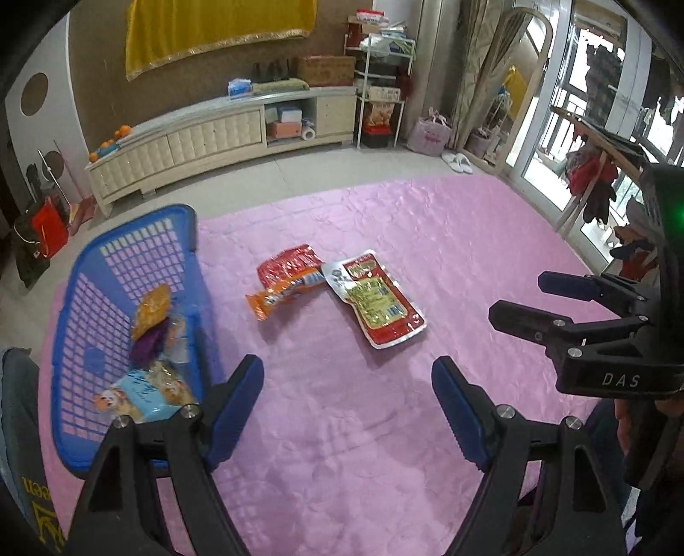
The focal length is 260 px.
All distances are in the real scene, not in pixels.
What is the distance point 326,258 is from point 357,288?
0.07m

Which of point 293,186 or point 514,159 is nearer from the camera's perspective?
point 293,186

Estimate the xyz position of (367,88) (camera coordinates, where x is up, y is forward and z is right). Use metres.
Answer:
(1.198, 1.237, 0.127)

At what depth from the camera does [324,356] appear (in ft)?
0.92

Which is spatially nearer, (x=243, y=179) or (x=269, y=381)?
(x=269, y=381)

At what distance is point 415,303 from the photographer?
332 mm

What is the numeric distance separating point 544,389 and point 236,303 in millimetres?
429

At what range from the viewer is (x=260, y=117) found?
1.17 meters

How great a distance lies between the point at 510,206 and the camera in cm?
52.2

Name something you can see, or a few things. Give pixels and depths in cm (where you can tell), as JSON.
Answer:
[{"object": "glass door", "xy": [598, 107]}, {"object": "pink-covered table", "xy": [449, 239], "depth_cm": 41.7}, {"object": "blue plastic basket", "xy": [141, 239], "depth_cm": 23.5}, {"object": "silver-and-red pouch", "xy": [376, 303], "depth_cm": 31.9}, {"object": "dark cushion", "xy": [17, 427]}]

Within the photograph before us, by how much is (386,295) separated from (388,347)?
6.9 centimetres

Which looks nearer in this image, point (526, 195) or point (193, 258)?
point (193, 258)

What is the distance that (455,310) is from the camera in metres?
0.33

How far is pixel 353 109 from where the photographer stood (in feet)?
4.49

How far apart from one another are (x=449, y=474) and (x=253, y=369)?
23.9 centimetres

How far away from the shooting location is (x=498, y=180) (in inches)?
23.76

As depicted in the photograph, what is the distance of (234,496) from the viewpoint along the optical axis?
0.18 meters

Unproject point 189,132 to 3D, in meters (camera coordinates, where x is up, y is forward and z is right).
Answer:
(0.825, 1.024, -0.831)
